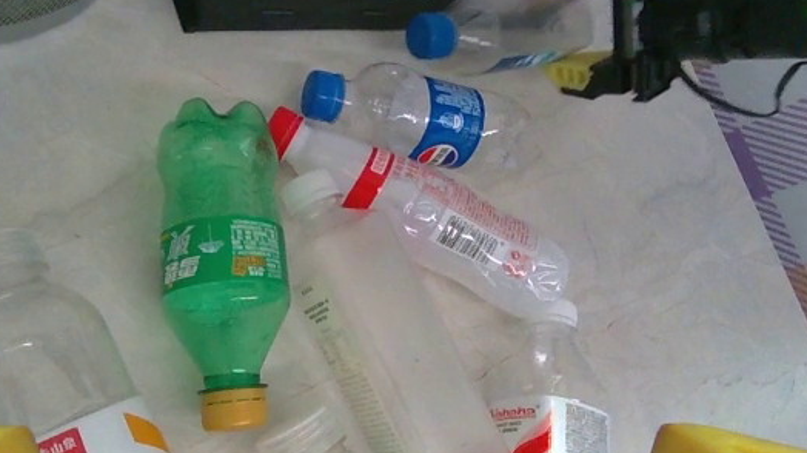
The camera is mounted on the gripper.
the green bottle at 227,288 width (centimeters) = 5.6
shallower of the Wahaha bottle at 31,355 and the green bottle at 227,288 = Wahaha bottle
the green bottle at 227,288 overall length (centimeters) = 14.9
